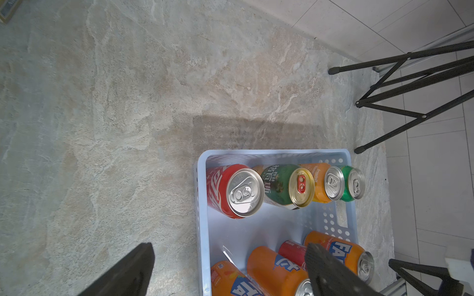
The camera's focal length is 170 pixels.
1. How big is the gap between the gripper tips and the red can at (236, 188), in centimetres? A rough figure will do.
approximately 10 cm
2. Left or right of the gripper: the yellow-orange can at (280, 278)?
right
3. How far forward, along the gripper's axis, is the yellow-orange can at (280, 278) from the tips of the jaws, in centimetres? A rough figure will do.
approximately 8 cm
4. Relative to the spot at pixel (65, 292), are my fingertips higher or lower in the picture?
higher
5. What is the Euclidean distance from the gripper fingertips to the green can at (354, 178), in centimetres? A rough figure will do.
approximately 31 cm
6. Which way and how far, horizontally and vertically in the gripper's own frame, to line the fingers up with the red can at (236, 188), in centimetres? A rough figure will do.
1 cm right / 3 cm down
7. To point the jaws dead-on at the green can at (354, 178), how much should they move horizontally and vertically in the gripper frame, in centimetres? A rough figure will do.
23 cm right / 8 cm down
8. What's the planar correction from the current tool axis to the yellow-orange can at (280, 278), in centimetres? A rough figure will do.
7 cm right / 17 cm down
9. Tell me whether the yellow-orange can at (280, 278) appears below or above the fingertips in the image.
below
